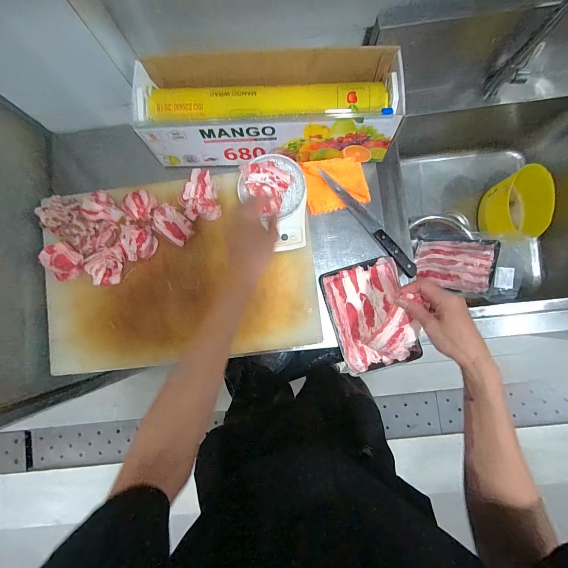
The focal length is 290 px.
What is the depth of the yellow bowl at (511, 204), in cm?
86.1
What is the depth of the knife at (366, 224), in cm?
63.7
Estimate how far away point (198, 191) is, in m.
0.60
